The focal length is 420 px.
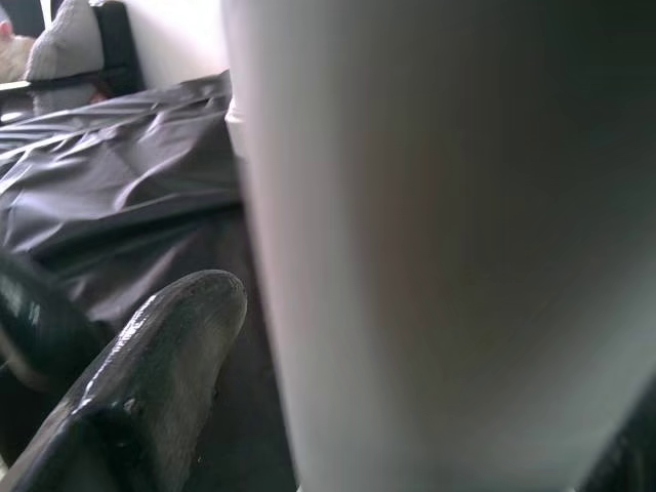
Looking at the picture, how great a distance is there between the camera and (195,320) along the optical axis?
7.4 centimetres

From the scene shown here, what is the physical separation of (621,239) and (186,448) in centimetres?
6.3

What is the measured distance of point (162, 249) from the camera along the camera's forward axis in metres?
0.253

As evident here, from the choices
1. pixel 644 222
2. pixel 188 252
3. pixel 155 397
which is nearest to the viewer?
pixel 644 222

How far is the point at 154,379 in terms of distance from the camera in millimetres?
61

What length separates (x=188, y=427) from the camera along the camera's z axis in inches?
2.49

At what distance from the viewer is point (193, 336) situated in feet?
0.233

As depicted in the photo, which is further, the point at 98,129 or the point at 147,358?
the point at 98,129

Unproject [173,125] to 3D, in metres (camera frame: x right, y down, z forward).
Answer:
(-0.167, -0.125, 0.449)

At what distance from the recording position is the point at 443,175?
33mm

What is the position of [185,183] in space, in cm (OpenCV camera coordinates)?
(-11.1, -4.4, 32.4)

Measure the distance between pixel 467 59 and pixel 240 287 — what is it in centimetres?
8.1

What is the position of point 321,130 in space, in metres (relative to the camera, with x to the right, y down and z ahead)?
(0.000, -0.009, 0.035)

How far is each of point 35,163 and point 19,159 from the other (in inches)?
1.02

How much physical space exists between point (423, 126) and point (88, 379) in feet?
0.203

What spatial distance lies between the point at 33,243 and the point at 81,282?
55mm

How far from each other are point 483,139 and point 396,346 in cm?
2.1

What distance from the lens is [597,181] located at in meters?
0.031

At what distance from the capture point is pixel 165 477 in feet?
0.196

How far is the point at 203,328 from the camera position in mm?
75

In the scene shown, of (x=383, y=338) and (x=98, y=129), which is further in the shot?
(x=98, y=129)

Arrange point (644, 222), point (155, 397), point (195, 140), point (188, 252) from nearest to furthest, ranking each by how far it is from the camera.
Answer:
1. point (644, 222)
2. point (155, 397)
3. point (188, 252)
4. point (195, 140)

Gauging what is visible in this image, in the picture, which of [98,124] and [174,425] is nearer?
[174,425]
